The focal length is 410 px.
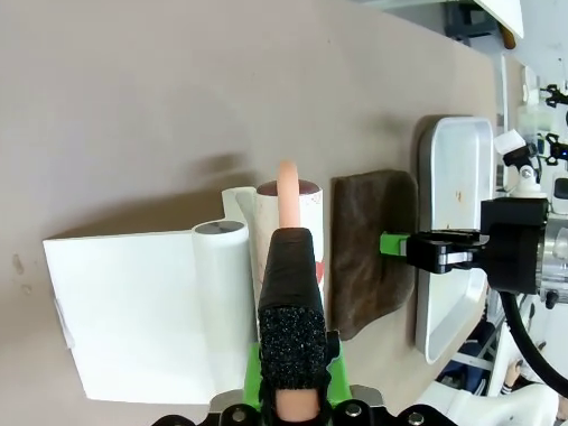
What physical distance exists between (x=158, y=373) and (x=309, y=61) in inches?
10.47

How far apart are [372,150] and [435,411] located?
13.39 inches

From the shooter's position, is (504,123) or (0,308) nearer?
(0,308)

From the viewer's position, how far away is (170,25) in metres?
0.231

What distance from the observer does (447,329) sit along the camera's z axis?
64.2 centimetres

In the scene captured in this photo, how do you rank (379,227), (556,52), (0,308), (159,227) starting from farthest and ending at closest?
1. (556,52)
2. (379,227)
3. (159,227)
4. (0,308)

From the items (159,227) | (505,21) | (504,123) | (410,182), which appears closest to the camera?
(159,227)

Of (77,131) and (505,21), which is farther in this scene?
(505,21)

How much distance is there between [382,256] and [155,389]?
28.8 cm

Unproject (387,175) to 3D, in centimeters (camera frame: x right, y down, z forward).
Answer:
(10.9, -4.0, 42.0)

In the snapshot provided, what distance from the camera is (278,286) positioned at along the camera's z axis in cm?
12.5

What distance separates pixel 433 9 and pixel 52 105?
9.686 feet

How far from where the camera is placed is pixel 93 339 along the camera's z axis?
19.9 centimetres

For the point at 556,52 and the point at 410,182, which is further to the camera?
the point at 556,52

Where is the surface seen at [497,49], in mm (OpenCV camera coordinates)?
(1735, -1329, 2801)

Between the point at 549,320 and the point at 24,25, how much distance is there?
3.751m

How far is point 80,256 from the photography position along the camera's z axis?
189 millimetres

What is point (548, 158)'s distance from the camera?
1616mm

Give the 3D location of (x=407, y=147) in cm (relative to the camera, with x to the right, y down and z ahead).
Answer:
(14.8, -7.9, 46.9)

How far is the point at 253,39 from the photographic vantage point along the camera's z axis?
282 millimetres

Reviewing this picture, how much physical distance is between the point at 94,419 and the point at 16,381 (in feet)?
0.200

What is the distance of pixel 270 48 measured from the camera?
0.294 m

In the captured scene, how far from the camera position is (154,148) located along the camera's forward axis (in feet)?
0.769
